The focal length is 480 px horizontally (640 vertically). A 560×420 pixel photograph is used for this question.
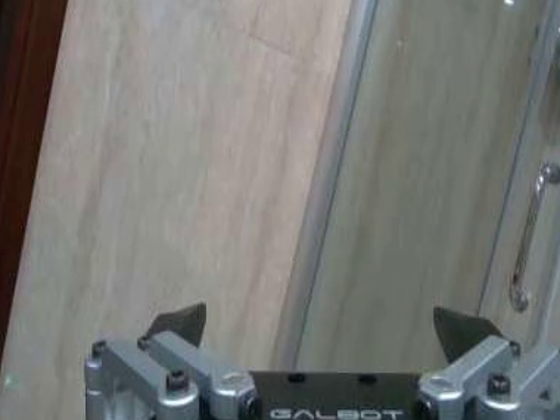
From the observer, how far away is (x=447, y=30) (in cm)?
77.8

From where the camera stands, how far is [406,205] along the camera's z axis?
0.794 meters

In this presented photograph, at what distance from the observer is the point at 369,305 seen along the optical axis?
0.828 meters

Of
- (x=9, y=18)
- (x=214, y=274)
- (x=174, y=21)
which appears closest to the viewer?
(x=9, y=18)

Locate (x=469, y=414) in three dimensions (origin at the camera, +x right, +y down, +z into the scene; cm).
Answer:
(5.2, 4.2, 13.2)

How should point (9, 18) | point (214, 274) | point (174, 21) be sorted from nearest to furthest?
point (9, 18) → point (174, 21) → point (214, 274)

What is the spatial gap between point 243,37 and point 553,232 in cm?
52.6

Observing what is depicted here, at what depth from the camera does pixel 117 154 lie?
0.737 meters

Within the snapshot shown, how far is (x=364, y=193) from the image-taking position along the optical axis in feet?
2.858

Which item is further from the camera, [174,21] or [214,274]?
[214,274]

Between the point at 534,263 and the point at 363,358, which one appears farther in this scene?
the point at 363,358

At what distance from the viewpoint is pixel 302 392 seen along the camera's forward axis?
141 millimetres

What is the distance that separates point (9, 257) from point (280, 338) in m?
0.487

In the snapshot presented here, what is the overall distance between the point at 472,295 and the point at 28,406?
666 mm

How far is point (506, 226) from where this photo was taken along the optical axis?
0.654m

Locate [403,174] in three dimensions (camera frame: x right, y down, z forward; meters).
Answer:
(0.210, -0.047, 0.808)

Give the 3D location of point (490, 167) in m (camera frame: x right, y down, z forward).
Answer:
(0.306, -0.048, 0.684)

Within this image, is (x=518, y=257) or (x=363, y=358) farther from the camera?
(x=363, y=358)

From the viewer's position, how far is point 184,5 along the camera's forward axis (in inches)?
29.37

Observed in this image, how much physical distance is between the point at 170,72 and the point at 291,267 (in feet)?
1.219

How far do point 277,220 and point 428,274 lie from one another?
0.974 ft

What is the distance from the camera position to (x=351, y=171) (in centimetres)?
90.0

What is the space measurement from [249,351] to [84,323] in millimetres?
309
